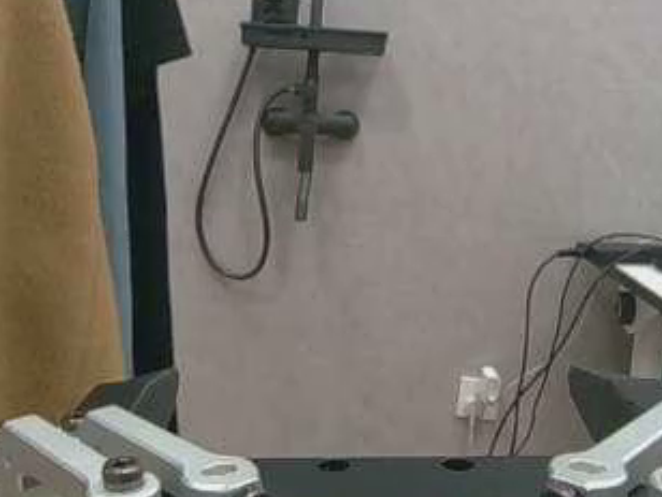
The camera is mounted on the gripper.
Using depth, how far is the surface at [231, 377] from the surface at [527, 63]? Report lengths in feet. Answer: 2.9
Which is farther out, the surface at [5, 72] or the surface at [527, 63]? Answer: surface at [527, 63]
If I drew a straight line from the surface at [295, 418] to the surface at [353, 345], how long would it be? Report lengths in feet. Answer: 0.7
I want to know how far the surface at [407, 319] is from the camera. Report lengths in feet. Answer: 5.8
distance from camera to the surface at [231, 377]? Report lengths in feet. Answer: 5.9
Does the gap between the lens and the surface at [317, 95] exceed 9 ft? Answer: No.
